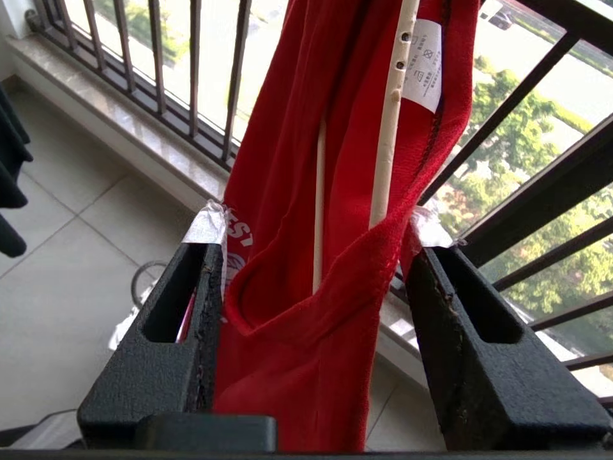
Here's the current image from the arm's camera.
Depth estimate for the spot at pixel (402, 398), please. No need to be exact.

Approximately 51 in

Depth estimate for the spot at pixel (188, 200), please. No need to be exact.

Approximately 54 in

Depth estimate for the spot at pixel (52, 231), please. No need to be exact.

Approximately 52 in

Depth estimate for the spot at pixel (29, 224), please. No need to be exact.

Approximately 52 in

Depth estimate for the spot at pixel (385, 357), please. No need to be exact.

Approximately 51 in

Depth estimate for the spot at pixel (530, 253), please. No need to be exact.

Approximately 34 in

